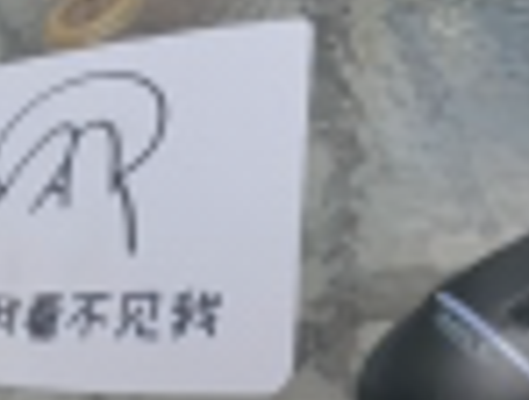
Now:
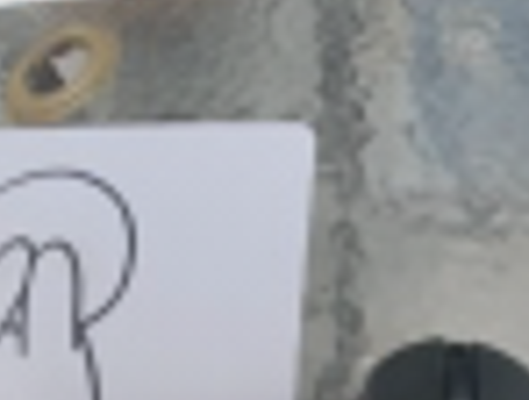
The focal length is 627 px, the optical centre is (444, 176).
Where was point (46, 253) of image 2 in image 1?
[87, 131]
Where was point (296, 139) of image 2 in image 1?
[297, 30]
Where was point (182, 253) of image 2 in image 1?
[206, 113]
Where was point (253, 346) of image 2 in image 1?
[267, 167]
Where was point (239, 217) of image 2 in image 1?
[252, 84]
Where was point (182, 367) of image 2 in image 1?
[207, 191]
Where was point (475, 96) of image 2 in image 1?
out of view
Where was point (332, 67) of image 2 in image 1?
out of view
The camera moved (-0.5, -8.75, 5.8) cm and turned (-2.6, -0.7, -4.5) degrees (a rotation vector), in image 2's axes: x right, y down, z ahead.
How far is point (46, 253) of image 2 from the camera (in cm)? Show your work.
Same point in image 1: (87, 131)
Lens distortion: too large to triangulate
Depth: about 24.1 cm
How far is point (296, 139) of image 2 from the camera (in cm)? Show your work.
Same point in image 1: (297, 30)
Lens distortion: too large to triangulate
Depth: about 28.1 cm
